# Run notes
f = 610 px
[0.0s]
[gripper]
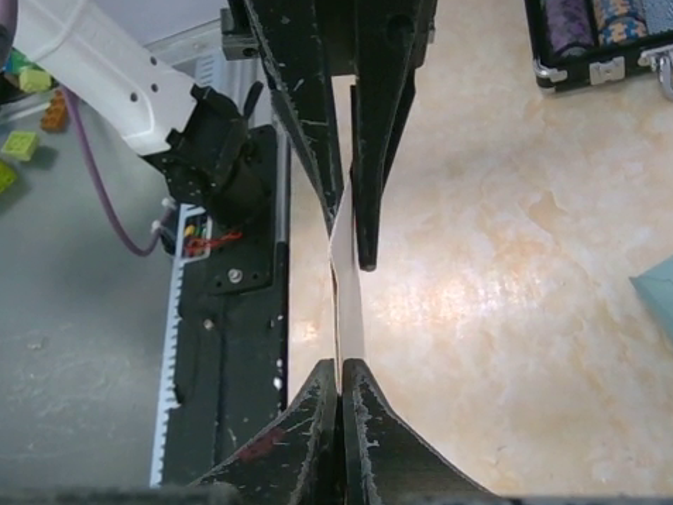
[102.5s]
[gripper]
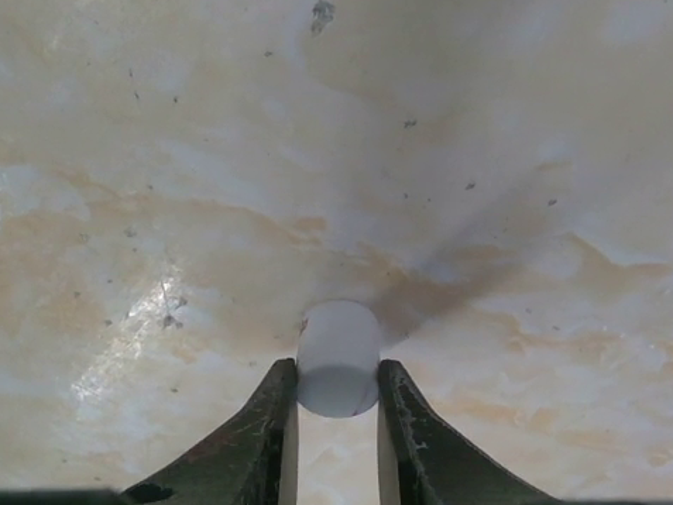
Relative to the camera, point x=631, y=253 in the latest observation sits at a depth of fourteen centimetres.
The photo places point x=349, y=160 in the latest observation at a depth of thirteen centimetres.
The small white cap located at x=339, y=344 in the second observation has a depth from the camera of fourteen centimetres.
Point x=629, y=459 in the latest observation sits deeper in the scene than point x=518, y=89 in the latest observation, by seven centimetres.
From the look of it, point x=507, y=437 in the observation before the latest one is forty-five centimetres from the camera.
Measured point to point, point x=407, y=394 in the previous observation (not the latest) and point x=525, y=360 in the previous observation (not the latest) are ten centimetres apart.
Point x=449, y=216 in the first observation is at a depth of fifty-five centimetres.
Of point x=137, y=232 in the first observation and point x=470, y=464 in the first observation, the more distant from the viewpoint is point x=137, y=232 in the first observation.
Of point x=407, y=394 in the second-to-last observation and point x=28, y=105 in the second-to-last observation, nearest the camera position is point x=407, y=394 in the second-to-last observation.
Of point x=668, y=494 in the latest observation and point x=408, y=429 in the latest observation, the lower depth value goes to point x=408, y=429 in the latest observation.
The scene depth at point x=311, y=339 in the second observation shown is fourteen centimetres.
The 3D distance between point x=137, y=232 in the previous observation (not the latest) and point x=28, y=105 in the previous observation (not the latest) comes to thirty-four centimetres.
